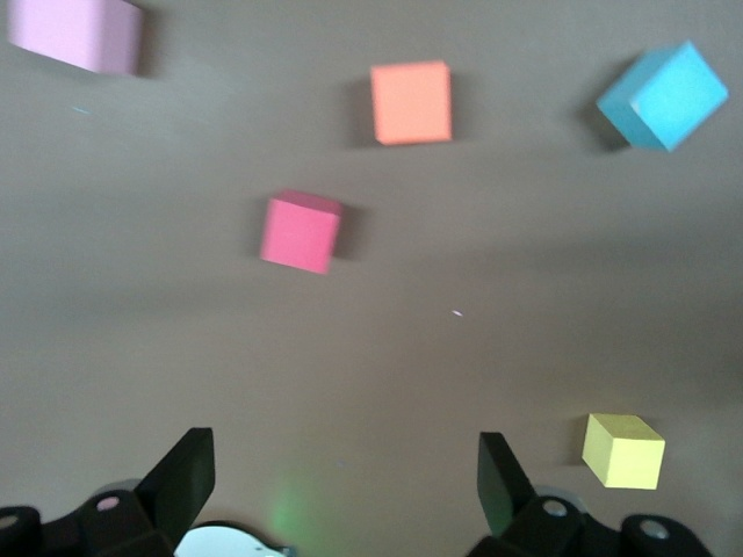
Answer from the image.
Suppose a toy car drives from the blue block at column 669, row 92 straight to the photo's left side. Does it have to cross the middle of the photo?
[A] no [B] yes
B
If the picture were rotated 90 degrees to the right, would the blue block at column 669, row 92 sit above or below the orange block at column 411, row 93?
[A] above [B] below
B
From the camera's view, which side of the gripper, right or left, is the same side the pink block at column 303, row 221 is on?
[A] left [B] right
A
